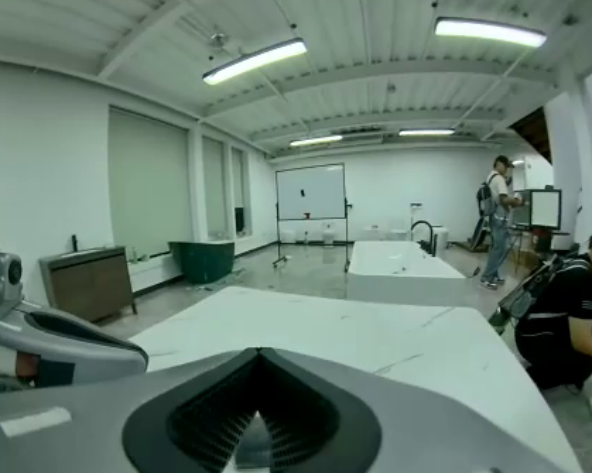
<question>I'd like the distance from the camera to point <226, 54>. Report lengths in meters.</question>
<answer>1.985</answer>
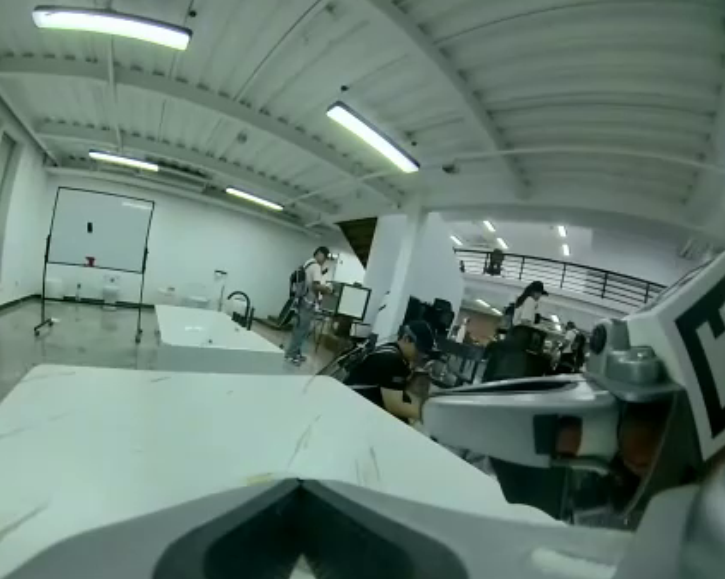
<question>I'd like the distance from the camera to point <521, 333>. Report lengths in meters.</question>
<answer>1.784</answer>
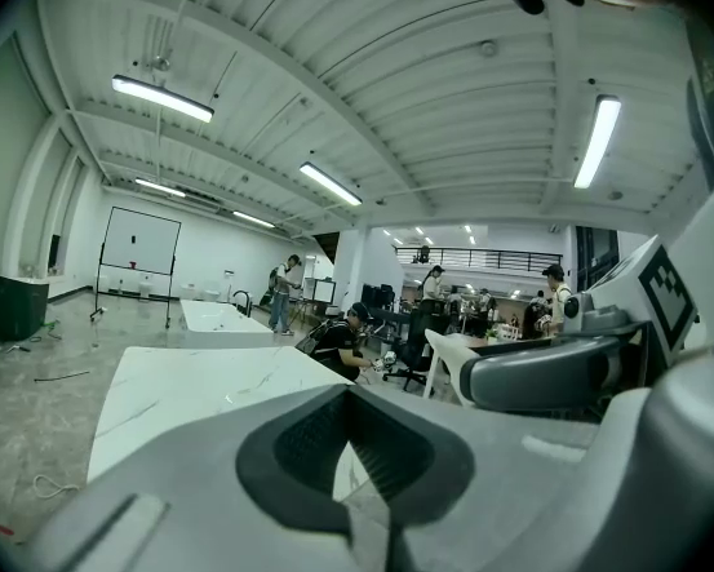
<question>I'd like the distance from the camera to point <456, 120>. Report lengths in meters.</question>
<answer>1.474</answer>
